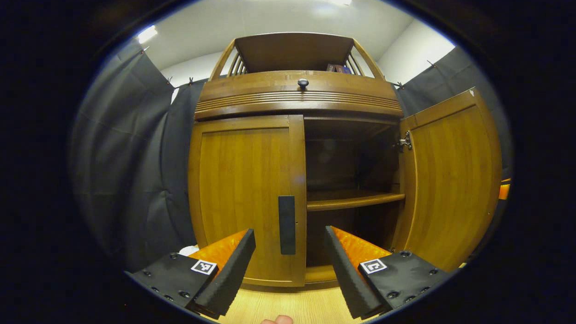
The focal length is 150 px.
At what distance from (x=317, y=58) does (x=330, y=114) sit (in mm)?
593

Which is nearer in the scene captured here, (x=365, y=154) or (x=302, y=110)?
(x=302, y=110)

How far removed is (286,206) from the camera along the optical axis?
0.26 meters

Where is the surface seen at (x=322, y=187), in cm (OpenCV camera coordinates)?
(15.3, 12.8, 62.8)

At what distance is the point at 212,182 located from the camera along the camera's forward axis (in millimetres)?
297

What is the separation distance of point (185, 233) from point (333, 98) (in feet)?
3.79

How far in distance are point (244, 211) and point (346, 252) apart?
24.8 centimetres

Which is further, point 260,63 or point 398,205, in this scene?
point 260,63

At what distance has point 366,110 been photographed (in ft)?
0.99

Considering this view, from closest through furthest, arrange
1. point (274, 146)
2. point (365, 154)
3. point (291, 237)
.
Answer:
point (291, 237) < point (274, 146) < point (365, 154)

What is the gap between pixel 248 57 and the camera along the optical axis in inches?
23.31

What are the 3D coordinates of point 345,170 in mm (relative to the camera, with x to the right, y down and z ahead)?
(260, 44, 634)

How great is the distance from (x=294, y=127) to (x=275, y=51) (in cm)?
62.5

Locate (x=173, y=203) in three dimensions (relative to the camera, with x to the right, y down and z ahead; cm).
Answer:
(-75.7, 30.8, 72.4)

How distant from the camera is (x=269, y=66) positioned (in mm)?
683

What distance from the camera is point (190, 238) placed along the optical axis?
2.367 ft

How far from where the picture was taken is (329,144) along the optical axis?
0.64 meters

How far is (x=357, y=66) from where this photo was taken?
0.46 m

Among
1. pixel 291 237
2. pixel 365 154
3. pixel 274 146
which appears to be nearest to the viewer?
pixel 291 237

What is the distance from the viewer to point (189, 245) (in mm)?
689

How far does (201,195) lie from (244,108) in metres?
0.25

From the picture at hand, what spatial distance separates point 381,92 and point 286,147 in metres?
0.32

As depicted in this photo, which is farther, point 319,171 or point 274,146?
point 319,171
